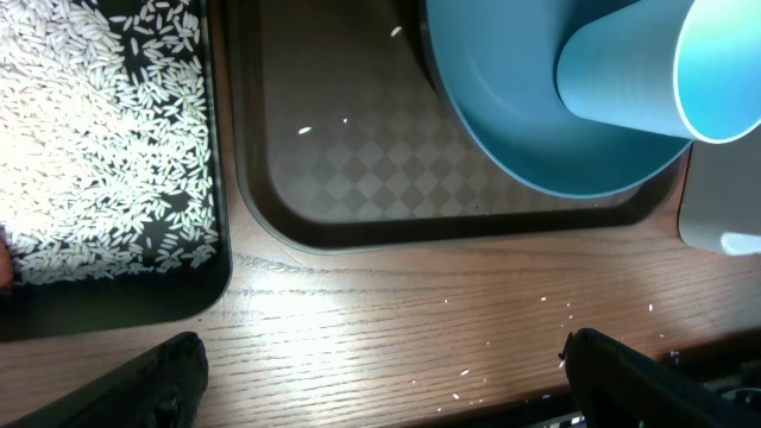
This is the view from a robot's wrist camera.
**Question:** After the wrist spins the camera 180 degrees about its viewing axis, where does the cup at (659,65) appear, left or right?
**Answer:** Left

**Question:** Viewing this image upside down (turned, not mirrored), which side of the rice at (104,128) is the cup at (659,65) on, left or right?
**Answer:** Left

